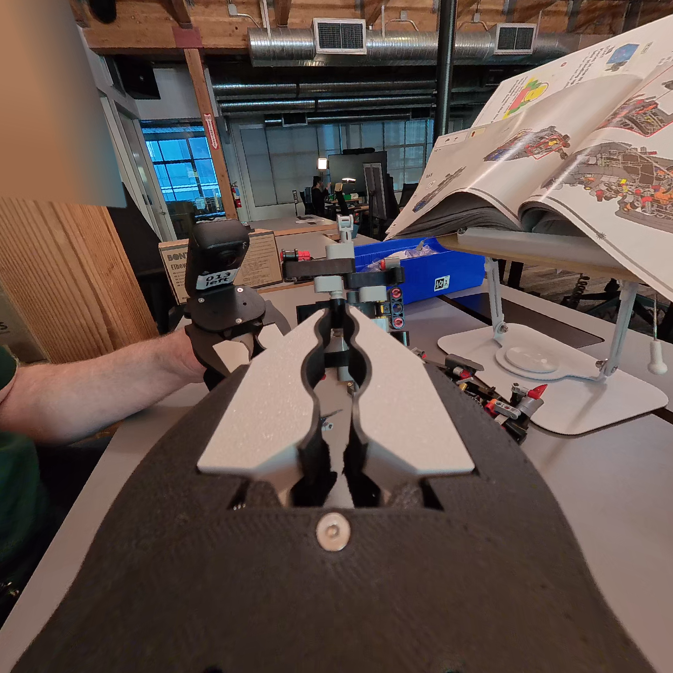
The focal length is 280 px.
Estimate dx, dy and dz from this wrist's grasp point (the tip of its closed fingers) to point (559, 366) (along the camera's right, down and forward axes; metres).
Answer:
(0.294, 0.054, 0.220)

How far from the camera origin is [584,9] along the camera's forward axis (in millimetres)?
4417

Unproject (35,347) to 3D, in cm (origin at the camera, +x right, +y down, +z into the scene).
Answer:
(-233.1, 8.6, 219.0)

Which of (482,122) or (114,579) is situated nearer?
(114,579)

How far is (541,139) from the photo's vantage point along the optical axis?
0.298 metres

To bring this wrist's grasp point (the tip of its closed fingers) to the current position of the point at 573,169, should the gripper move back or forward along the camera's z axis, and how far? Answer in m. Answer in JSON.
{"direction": "forward", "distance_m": 0.096}

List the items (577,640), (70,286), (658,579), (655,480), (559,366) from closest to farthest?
(577,640) → (658,579) → (655,480) → (559,366) → (70,286)

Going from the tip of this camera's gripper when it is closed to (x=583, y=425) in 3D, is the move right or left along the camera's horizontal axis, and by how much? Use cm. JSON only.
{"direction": "right", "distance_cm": 25.3}

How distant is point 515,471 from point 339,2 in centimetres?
586.0

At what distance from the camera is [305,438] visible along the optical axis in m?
0.070

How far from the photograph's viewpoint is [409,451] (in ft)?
0.220

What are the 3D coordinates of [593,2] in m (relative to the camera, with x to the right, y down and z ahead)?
(3.948, -5.120, 4.330)

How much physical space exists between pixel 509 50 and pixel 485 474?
6322 mm

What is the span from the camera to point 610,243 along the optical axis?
0.219m

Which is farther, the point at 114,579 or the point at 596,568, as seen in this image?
the point at 596,568

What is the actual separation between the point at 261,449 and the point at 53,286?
0.774 metres

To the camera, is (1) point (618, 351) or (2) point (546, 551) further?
(1) point (618, 351)

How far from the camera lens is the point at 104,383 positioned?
0.329 meters

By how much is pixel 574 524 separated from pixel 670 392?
0.244 m

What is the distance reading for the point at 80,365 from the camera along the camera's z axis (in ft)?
1.113

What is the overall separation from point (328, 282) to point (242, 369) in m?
0.074

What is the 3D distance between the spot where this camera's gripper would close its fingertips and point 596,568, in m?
0.245

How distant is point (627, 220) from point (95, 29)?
5973mm

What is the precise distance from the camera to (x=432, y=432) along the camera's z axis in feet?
0.236

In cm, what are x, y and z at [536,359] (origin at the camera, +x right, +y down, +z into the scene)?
(27.2, 3.1, 38.4)

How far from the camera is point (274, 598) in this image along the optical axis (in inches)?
1.65

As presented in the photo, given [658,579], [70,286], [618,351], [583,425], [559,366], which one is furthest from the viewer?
[70,286]
